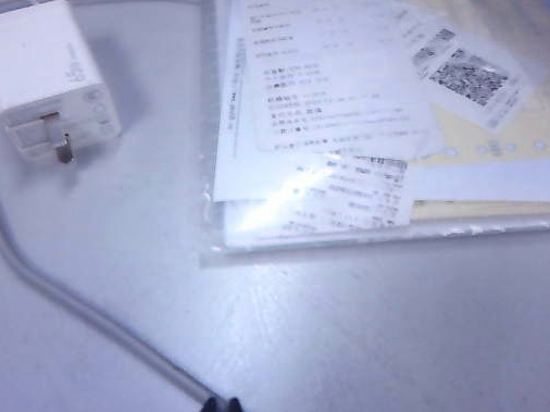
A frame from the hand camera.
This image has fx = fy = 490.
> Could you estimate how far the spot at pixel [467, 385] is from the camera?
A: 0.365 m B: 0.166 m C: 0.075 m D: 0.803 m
B
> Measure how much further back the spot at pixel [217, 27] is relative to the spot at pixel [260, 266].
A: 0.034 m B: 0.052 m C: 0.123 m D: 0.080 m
D
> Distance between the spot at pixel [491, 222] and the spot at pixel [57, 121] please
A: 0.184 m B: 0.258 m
A
